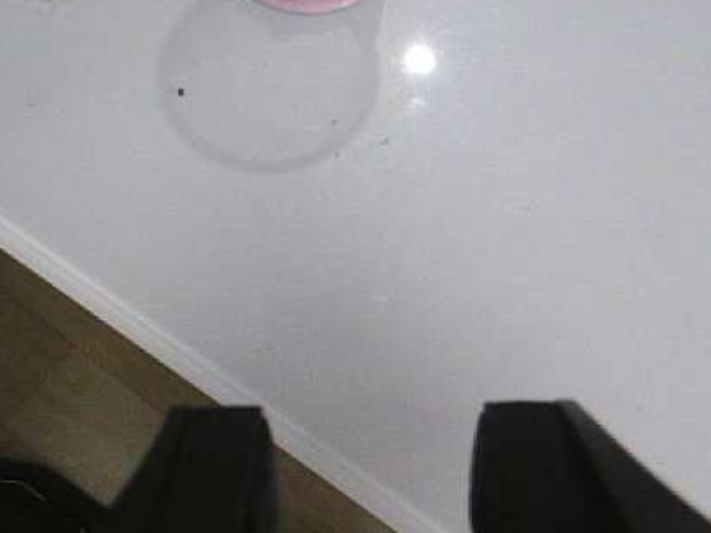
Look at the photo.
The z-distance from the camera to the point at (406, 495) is 31.3 centimetres.
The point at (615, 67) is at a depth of 37.4 centimetres.
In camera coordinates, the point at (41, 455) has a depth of 104.4 centimetres.
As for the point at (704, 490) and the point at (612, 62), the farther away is the point at (612, 62).
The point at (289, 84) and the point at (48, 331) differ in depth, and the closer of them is the point at (289, 84).
